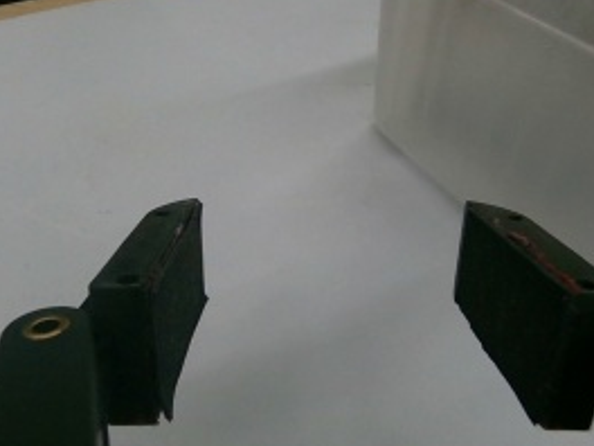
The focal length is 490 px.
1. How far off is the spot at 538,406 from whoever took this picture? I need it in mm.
Approx. 81 mm.
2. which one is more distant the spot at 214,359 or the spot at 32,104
The spot at 32,104.
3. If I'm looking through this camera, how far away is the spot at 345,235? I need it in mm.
Approx. 212 mm.
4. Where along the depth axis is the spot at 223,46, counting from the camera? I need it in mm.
Approx. 306 mm.
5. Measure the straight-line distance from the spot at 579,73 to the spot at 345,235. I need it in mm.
Approx. 104 mm.
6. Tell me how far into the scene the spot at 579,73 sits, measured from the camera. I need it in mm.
Approx. 147 mm.
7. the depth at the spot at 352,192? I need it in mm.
Approx. 229 mm.
